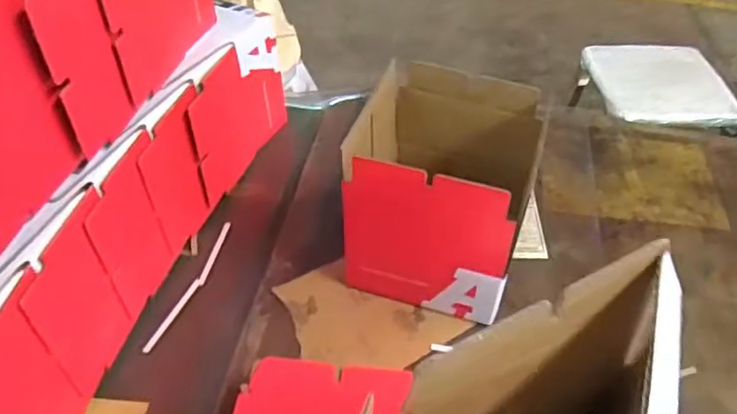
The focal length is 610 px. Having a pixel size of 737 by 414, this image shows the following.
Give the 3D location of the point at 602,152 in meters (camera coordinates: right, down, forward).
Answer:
(0.346, -0.080, 0.866)

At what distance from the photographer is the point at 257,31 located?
778mm

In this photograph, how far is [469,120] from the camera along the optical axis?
697 mm

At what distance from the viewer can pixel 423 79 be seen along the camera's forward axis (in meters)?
0.683

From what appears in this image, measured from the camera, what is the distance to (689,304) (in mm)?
680

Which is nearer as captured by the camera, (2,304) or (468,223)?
(2,304)

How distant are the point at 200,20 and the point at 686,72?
3.643 ft

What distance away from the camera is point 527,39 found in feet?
7.774

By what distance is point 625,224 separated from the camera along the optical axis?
2.517 feet

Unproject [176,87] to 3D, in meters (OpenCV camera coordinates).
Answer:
(-0.200, -0.127, 0.669)

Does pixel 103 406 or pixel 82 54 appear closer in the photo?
pixel 82 54

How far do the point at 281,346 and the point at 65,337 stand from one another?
196 millimetres

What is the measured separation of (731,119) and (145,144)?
3.741 ft

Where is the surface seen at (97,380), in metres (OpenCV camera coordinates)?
(-0.253, 0.163, 0.619)

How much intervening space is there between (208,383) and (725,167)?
2.463 ft

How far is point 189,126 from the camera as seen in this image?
68.6 cm

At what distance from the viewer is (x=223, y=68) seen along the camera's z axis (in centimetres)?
72.5

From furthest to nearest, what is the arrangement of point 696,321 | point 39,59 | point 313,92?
point 313,92, point 696,321, point 39,59

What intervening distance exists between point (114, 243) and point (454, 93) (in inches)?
14.90

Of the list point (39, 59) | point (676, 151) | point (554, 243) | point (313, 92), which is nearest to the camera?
point (39, 59)

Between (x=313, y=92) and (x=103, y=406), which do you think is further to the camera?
(x=313, y=92)

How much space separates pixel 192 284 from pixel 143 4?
29.9 cm

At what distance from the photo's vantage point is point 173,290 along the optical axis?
2.318 feet
